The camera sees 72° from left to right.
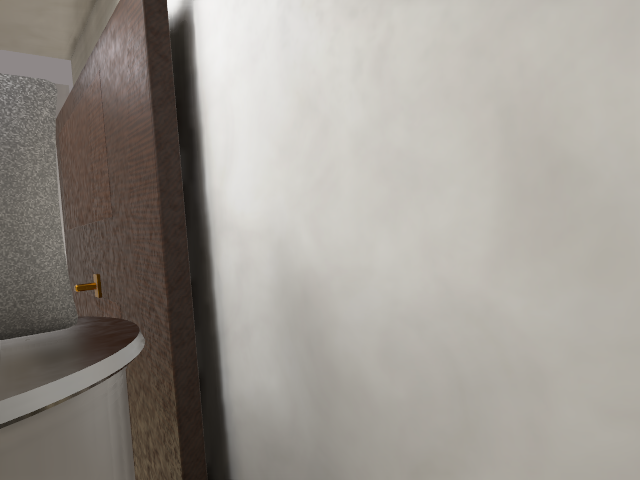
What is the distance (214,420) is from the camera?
6.168 ft

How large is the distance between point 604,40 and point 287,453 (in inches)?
53.60

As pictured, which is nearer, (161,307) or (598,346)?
(598,346)

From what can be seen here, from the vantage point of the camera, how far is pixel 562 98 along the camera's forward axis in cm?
68.3

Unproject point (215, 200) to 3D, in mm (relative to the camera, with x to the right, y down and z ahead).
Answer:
(-407, -154, 1705)

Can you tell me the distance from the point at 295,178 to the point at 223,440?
3.937 feet

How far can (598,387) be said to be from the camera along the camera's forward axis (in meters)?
0.673

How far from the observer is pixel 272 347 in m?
1.445

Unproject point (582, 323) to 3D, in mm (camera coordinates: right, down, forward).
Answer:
(411, 131, 685)

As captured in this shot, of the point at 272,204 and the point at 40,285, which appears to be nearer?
the point at 40,285

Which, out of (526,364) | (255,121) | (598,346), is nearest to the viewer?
(598,346)

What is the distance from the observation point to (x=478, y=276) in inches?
32.38

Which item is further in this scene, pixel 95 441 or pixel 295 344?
pixel 295 344

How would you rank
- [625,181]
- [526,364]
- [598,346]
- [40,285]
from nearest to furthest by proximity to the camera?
[625,181], [598,346], [526,364], [40,285]

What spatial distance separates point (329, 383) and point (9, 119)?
1.039 m

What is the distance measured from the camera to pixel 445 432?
2.989ft

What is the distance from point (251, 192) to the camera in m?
1.477

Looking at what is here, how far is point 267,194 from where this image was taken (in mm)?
1397

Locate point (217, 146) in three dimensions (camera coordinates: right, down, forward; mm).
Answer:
(-388, -354, 1655)

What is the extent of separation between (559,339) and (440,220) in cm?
30.1

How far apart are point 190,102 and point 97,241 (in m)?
1.233

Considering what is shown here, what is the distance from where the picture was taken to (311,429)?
1.301m

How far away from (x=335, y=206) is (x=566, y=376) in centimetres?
63.7
